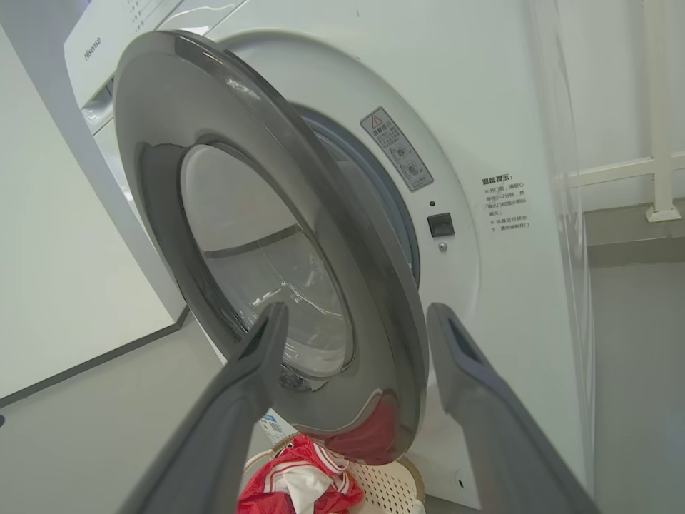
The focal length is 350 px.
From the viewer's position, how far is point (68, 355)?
1.507 m

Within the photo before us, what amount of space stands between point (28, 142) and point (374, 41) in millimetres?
1715

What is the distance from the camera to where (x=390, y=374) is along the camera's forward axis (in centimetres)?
23.8

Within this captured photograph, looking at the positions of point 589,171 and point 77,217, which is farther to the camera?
point 77,217

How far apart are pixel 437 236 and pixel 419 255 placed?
29 mm

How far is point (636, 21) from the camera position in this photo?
0.716 m

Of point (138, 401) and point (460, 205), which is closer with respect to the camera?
point (460, 205)

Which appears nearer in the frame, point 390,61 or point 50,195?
point 390,61

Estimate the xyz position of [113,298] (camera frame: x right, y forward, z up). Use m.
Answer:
(-1.005, 1.524, -0.181)

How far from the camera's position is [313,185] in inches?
7.38

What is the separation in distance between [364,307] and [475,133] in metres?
0.154

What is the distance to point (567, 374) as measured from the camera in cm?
30.2

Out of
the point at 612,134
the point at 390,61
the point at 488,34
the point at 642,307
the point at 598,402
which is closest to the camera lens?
the point at 488,34

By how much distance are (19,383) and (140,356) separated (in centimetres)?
51.2

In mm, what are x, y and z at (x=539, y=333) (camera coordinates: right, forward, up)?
(170, 300, -67)

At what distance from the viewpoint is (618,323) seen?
0.704 m

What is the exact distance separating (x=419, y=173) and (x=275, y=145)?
164mm

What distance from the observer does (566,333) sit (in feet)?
0.941

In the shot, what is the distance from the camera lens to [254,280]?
48.9cm

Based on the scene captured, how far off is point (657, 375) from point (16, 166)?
6.808 ft

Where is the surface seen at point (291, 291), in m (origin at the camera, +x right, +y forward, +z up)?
(-0.072, 0.490, -0.049)

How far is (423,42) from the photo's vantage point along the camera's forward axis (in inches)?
9.72

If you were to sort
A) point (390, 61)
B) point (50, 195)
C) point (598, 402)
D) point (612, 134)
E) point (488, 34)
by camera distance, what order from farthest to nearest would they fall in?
point (50, 195) → point (612, 134) → point (598, 402) → point (390, 61) → point (488, 34)
